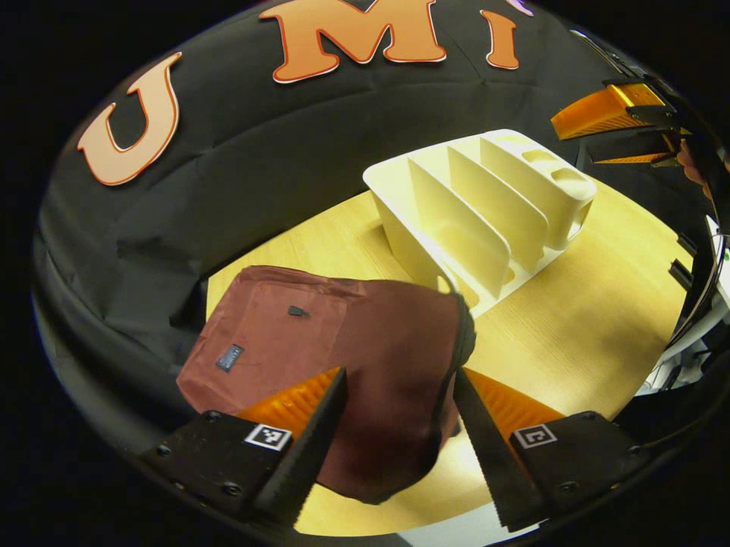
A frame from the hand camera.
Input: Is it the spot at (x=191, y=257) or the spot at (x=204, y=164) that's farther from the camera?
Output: the spot at (x=191, y=257)
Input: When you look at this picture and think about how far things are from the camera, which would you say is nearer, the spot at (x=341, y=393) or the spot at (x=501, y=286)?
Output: the spot at (x=341, y=393)
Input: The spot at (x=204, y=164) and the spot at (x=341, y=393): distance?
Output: 49.2 centimeters
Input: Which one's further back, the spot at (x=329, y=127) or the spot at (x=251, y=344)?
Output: the spot at (x=329, y=127)
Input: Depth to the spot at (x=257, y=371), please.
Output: 28.9 centimeters
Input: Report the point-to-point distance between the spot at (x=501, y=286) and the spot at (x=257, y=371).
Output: 36.9 centimeters
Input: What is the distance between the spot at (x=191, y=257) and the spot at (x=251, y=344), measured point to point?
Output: 39.2 centimeters
